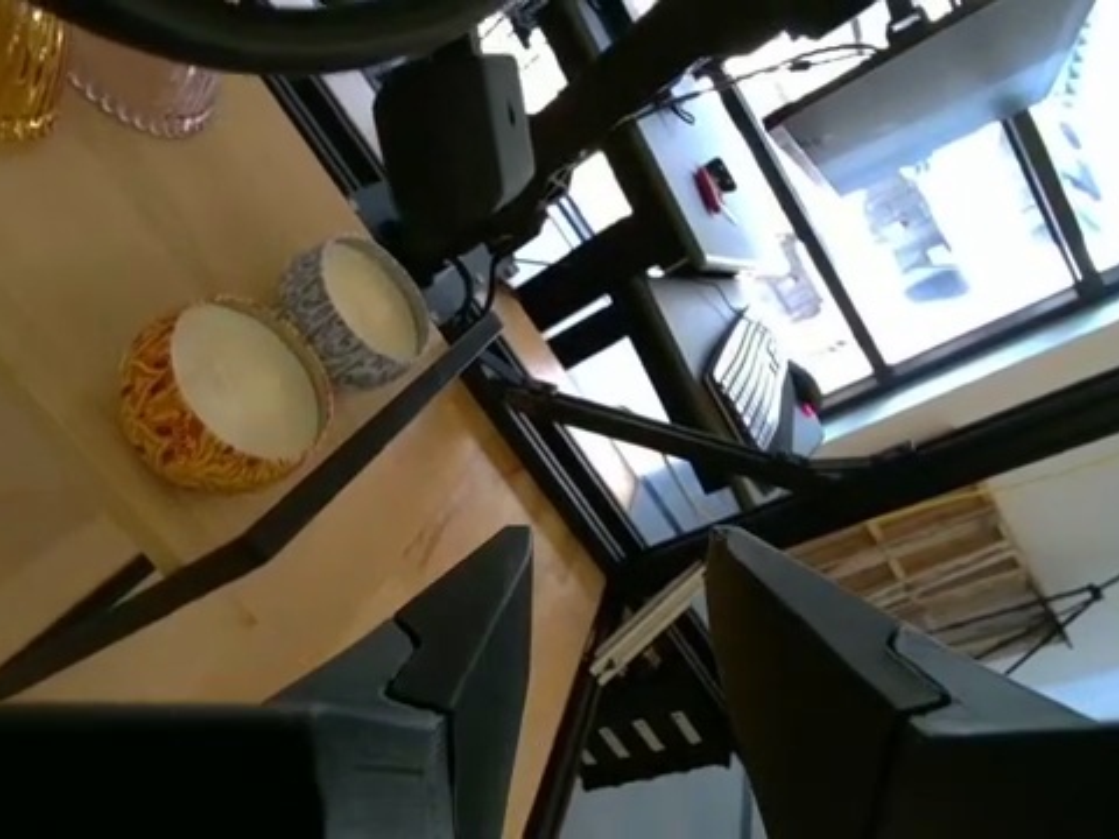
**Question:** In the real world, how wide is the bowl at (227, 404)? Tell me briefly.
**Answer:** Side to side, the width of the bowl at (227, 404) is about 58 mm.

**Question:** How far from the camera would you say the bowl at (227, 404) is? Tell me briefly.
**Answer:** Measured from the camera, the bowl at (227, 404) is 224 mm away.

